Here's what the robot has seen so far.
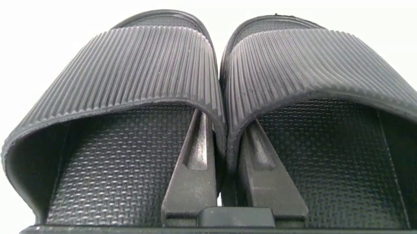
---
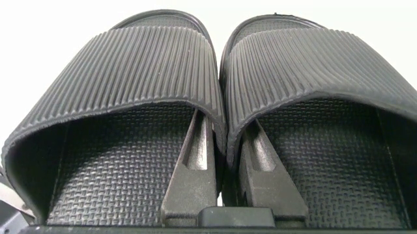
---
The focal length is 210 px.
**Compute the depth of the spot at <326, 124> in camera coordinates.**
Approximately 0.108 m

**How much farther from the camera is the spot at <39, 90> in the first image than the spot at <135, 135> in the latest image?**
0.109 m

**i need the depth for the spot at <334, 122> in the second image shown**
Approximately 0.108 m

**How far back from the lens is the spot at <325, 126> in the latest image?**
Approximately 0.106 m

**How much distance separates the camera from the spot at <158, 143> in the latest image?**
Approximately 0.105 m

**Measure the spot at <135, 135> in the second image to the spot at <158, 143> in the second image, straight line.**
Approximately 0.013 m

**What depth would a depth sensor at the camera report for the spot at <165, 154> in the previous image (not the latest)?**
Approximately 0.100 m

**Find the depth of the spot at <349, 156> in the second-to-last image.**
Approximately 0.105 m

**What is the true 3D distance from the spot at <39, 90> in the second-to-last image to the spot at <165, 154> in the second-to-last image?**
Approximately 0.197 m

